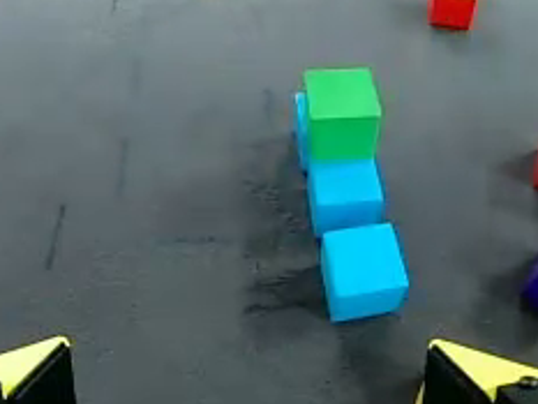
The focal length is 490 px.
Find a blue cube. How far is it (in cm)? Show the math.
Position in the image: (365, 275)
Endpoints: (323, 278), (403, 265)
Apparent span = √((403 − 323)² + (278 − 265)²) = 81 px
Physical span ≈ 3.3 cm
Depth = focal length × physical span / apparent span = 490 × 3.3 / 81 = 20.0 cm
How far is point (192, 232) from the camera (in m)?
0.243
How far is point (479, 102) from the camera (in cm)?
27.7
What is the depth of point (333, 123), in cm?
20.2
